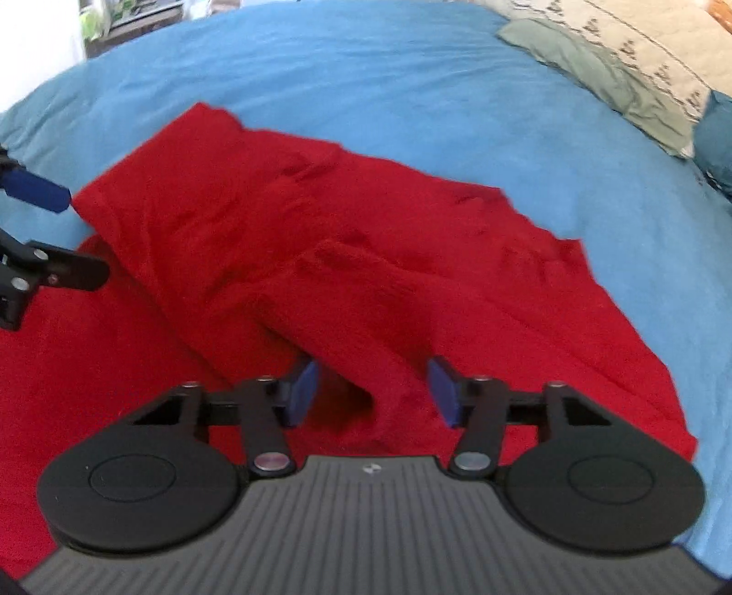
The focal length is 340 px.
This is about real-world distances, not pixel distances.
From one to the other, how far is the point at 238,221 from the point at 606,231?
32.0 cm

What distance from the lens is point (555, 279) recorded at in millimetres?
200

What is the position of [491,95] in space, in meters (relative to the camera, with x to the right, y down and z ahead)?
(0.168, -0.274, 0.401)

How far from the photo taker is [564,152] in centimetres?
35.5

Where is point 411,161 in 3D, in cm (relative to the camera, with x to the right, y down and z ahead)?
(3.1, -10.0, 25.0)

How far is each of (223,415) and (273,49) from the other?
441 millimetres

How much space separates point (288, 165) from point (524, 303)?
0.521 ft

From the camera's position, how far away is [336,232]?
16.8 centimetres

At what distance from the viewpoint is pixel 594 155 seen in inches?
15.30

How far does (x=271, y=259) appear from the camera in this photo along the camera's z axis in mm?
153

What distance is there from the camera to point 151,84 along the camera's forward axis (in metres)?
0.26

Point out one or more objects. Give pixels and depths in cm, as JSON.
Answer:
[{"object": "red garment", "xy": [356, 284], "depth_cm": 14.9}]

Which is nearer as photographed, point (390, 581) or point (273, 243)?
point (390, 581)

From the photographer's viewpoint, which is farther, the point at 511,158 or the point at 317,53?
the point at 317,53

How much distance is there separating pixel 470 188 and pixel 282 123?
15.9 centimetres

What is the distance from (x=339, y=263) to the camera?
15.3cm

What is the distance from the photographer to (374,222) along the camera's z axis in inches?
7.31

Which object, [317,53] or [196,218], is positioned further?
[317,53]
